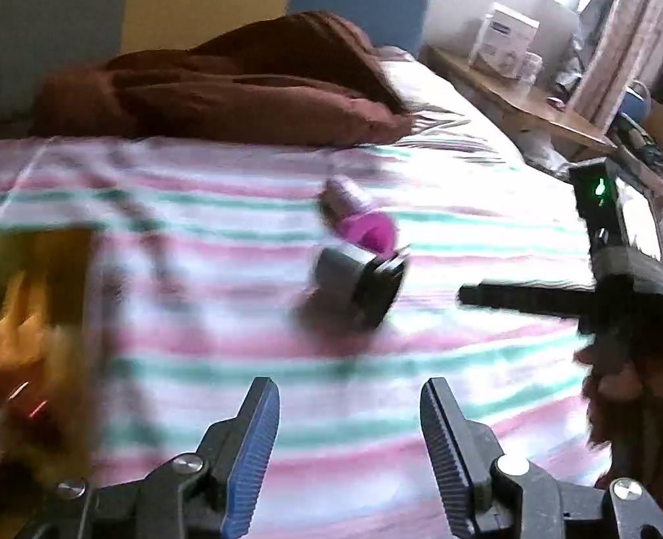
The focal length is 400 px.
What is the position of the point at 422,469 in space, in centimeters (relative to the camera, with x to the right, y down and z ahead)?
(5.7, 12.6, 22.8)

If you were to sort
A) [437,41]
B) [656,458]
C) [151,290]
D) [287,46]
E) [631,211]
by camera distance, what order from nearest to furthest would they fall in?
1. [656,458]
2. [631,211]
3. [151,290]
4. [287,46]
5. [437,41]

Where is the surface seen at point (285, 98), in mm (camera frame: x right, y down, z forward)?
(-55, -199, 442)

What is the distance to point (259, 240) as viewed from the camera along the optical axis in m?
0.345

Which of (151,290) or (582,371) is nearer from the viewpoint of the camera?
(151,290)

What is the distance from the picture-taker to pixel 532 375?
1.019 feet

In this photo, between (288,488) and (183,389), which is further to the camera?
(183,389)

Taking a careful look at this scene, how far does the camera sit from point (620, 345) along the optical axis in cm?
16.9

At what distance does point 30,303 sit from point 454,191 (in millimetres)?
480

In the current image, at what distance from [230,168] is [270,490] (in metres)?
0.323

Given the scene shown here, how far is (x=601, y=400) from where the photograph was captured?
0.194 m

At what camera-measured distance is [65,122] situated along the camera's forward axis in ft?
1.260

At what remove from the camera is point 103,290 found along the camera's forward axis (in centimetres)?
25.8

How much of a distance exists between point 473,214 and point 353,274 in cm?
25.7

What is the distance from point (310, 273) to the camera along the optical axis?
1.094 feet

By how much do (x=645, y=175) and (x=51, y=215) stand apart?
1.917m

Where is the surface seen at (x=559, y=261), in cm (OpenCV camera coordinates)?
(28.9, -1.2, 45.7)

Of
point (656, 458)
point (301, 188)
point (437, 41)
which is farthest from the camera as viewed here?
point (437, 41)

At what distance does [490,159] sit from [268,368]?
1.740 ft

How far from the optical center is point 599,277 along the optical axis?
18.1 centimetres

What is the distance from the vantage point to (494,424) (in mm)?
265

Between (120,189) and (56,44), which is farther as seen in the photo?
(56,44)

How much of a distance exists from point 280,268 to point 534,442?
24.5 cm
